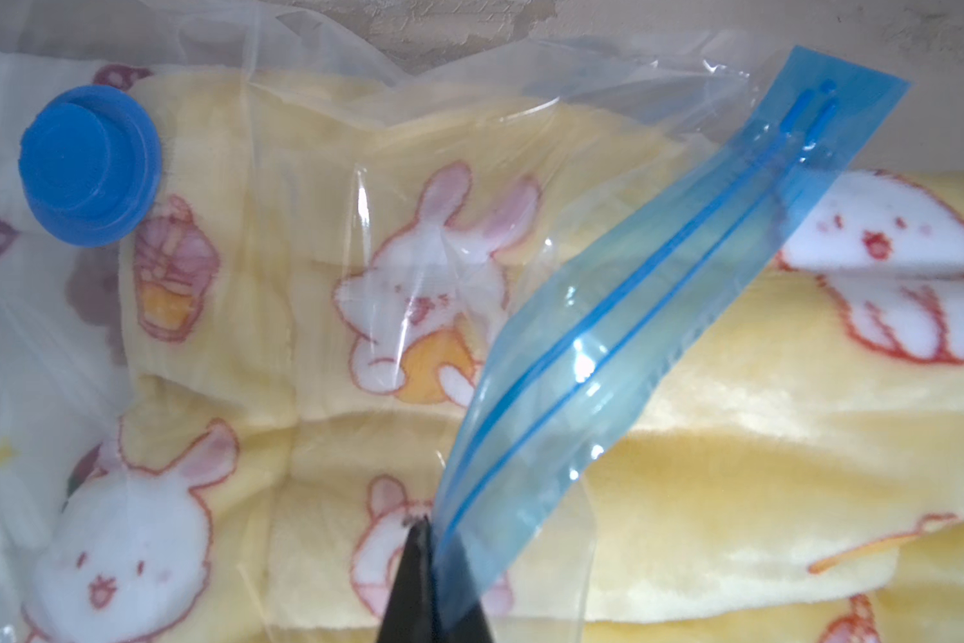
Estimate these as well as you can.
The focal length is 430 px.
Input: Where along the depth axis is the round blue valve cap, counting from the camera? Reply in plain English.
Output: Around 6.8 inches.
Input: will need to grip the round blue valve cap, how wide is it
Reply in plain English.
Output: About 2.4 inches, judging by the image.
